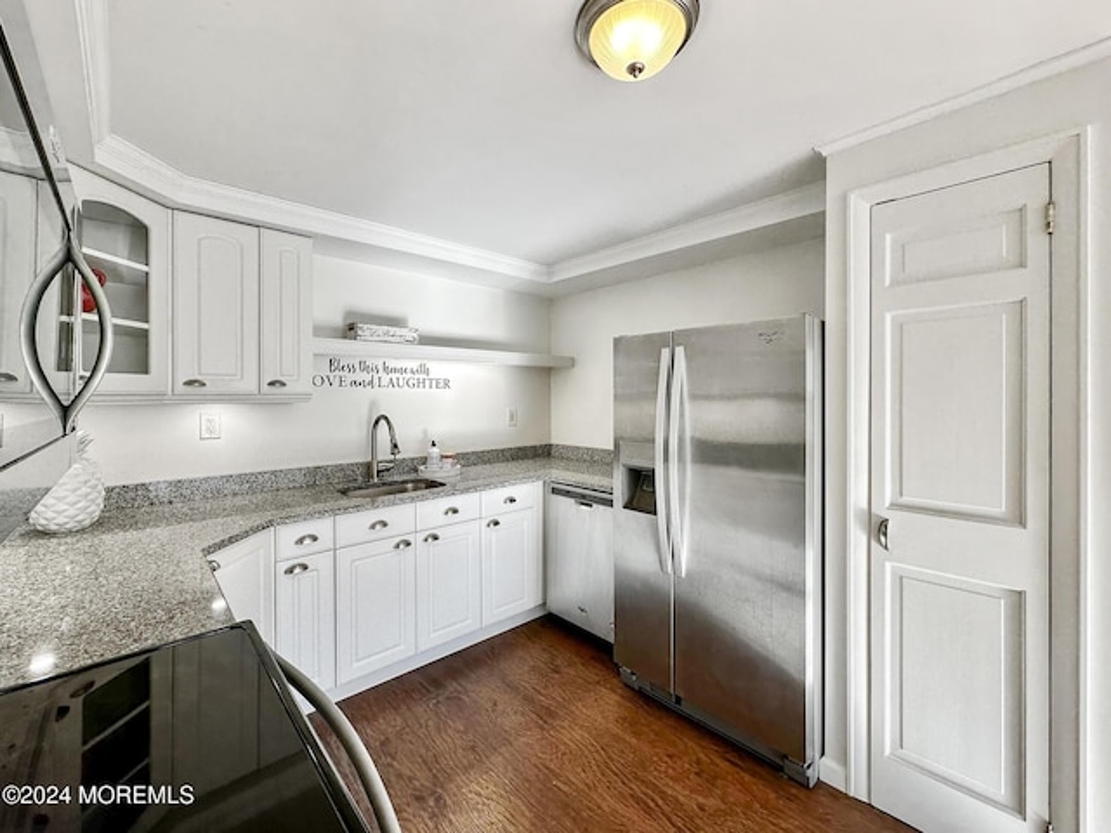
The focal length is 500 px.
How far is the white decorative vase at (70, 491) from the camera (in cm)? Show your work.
Edges: (91, 437), (36, 531)
Actual size ~ 38.5 cm
Size in pixels = sqrt((91 - 36)**2 + (531 - 437)**2) = 109 px
Depth = focal length * actual size / size in pixels = 500 * 38.5 / 109 = 176.6 cm
